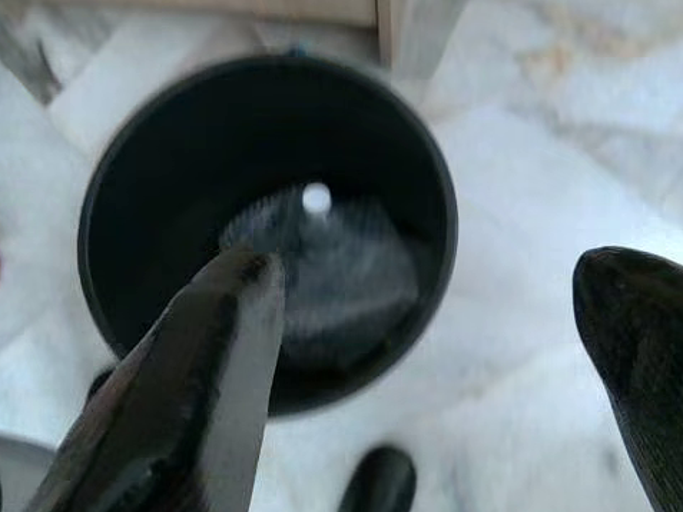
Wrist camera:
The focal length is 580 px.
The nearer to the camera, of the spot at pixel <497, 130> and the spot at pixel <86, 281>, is the spot at pixel <86, 281>.
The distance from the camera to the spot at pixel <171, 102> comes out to 0.446 m.
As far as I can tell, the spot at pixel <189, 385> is 0.063 m from the camera.
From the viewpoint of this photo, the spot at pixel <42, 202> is 0.765 m away.
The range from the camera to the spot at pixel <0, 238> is 0.760 m.
